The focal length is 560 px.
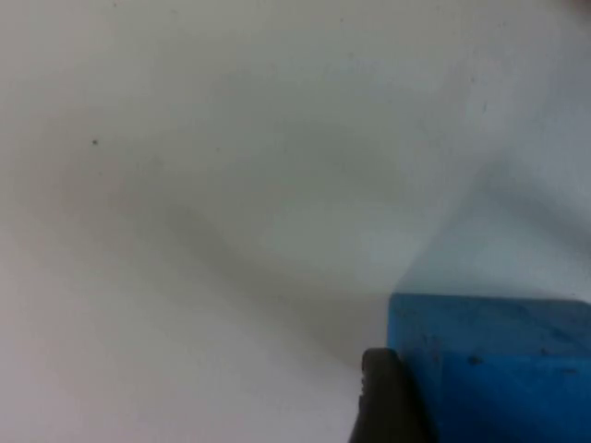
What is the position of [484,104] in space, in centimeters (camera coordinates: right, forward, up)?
(4.4, 13.5, 3.0)

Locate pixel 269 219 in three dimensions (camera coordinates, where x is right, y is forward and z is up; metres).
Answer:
(-0.007, 0.137, 0.003)

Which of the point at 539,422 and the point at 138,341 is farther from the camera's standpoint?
the point at 138,341

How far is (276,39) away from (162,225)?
5.2 cm

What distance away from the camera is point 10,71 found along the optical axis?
5.35 inches

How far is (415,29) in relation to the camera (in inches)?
5.29

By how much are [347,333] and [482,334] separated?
4.4 centimetres

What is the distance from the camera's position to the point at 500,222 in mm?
137

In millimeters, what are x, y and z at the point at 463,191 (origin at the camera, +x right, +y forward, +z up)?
(39, 136, 10)

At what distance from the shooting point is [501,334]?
0.101m

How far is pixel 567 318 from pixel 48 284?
0.118 meters

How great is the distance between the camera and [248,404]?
140 mm

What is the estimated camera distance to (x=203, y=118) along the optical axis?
13.6 centimetres

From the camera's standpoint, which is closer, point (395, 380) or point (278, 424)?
point (395, 380)

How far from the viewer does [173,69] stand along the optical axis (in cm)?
13.5

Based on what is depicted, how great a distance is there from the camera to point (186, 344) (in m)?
0.139

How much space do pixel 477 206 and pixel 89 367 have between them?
0.102 meters

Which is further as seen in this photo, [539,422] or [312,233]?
[312,233]

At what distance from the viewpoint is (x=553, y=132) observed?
13.5cm

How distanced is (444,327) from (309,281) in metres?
0.042
